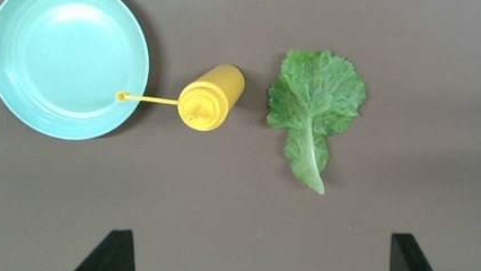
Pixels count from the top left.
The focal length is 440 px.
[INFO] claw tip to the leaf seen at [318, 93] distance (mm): 370
